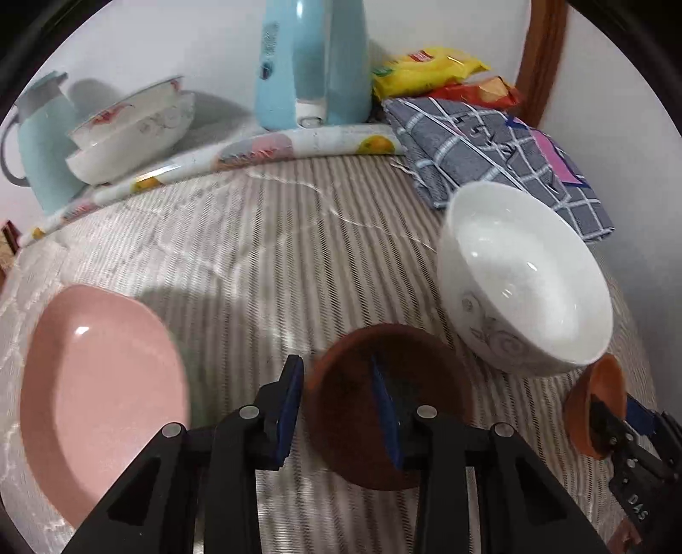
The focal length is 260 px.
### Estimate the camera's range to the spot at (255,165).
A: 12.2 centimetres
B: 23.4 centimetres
B: 23.4 centimetres

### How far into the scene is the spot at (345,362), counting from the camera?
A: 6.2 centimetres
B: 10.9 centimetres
B: 10.9 centimetres

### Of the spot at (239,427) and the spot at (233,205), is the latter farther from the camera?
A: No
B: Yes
B: Yes

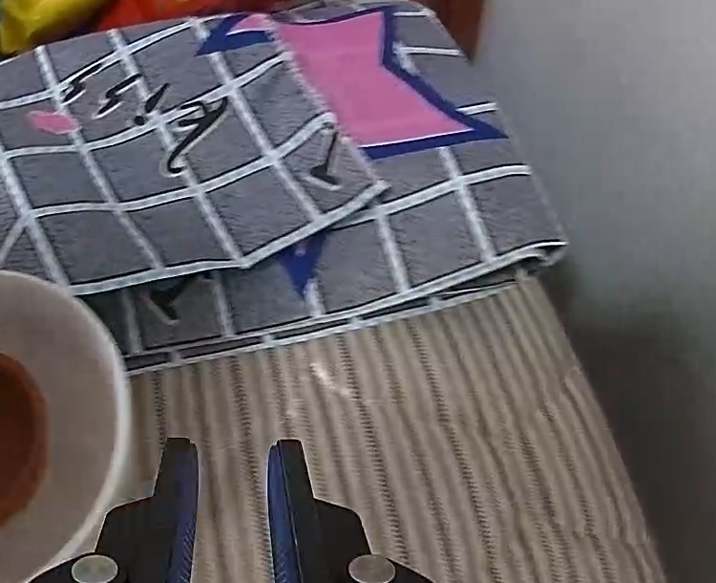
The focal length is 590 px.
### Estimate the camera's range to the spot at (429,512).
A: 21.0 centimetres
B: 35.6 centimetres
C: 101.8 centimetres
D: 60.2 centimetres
A: 21.0 centimetres

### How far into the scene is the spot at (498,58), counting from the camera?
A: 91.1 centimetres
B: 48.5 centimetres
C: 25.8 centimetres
B: 48.5 centimetres

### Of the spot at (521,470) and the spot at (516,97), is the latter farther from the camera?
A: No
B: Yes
B: Yes

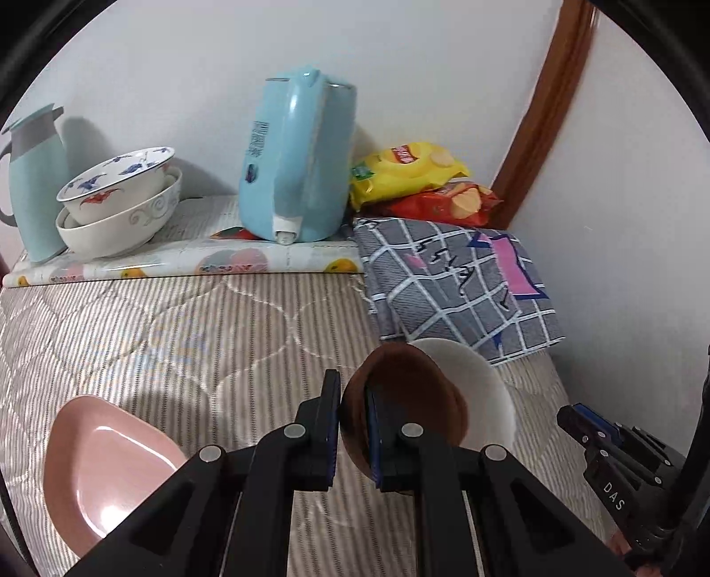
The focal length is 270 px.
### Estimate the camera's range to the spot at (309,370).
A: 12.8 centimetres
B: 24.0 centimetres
B: 24.0 centimetres

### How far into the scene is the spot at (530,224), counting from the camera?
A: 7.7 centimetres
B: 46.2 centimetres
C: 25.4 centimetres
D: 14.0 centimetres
B: 46.2 centimetres

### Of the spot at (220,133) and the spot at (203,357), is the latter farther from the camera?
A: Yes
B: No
B: No

